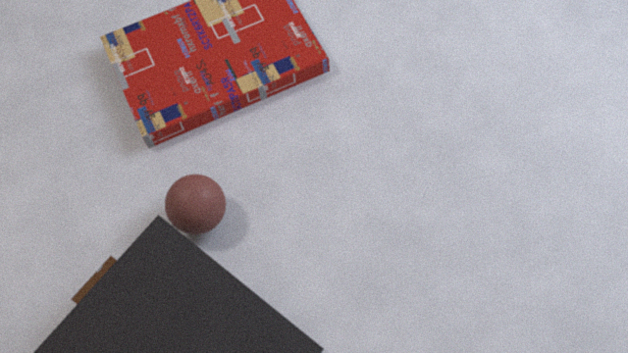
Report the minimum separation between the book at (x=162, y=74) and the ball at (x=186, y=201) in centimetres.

6.8 cm

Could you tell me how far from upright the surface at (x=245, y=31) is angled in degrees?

90°

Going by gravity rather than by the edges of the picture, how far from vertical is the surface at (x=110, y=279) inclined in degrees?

74°

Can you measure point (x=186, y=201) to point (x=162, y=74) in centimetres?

17.2 cm

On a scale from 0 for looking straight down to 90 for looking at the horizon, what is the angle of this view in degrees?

27°

